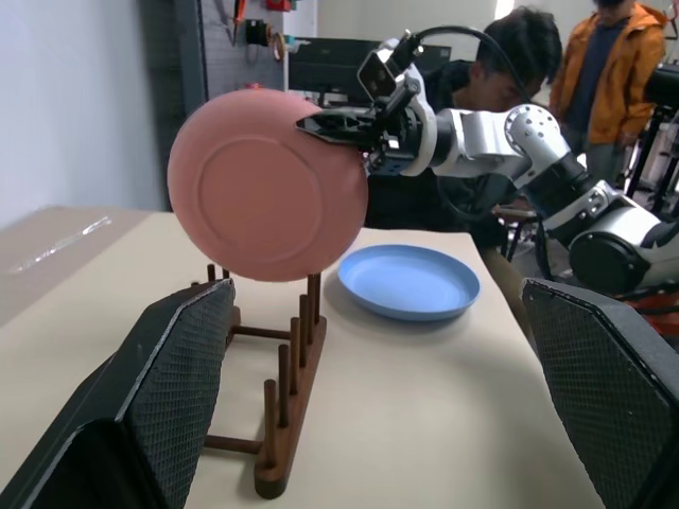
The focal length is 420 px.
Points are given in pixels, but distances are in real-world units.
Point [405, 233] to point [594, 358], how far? Approximately 68.2 cm
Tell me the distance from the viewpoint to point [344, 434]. Approximately 34.1 cm
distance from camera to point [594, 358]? Approximately 7.4 cm
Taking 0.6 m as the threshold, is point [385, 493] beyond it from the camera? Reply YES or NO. NO
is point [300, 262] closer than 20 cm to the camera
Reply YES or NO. NO
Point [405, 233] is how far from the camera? Approximately 74.9 cm
